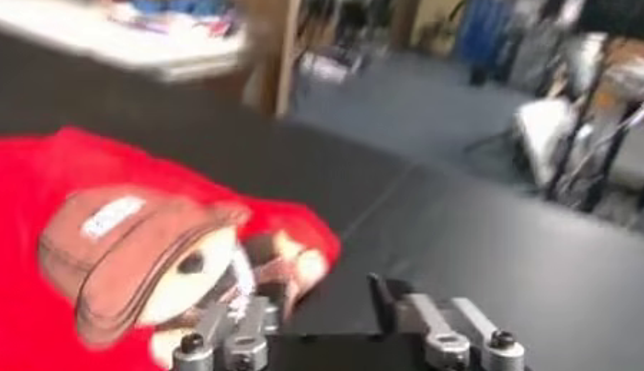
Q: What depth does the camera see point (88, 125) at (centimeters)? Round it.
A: It's about 42 cm away.
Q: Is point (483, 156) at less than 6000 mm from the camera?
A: yep
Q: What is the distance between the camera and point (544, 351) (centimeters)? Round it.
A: Point (544, 351) sits about 26 cm away.
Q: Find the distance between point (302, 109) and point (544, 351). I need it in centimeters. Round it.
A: It comes to 274 cm.
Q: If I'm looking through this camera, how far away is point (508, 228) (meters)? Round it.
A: About 0.37 m from the camera.
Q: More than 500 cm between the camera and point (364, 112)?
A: nope
